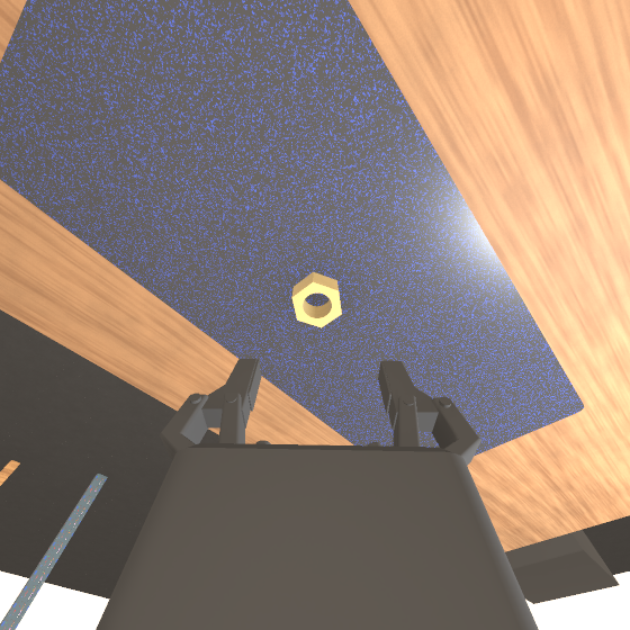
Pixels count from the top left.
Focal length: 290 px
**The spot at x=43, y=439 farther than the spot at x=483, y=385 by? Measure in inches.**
54.3

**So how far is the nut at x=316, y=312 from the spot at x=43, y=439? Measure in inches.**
89.1

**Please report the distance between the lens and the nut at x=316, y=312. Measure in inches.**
10.1

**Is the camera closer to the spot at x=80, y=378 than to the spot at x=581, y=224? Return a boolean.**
False

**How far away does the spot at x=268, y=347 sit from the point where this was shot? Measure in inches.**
11.4

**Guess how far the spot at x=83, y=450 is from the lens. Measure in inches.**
69.0

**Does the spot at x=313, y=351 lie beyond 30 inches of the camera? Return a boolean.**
False

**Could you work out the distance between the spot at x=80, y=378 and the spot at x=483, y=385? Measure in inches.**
69.7

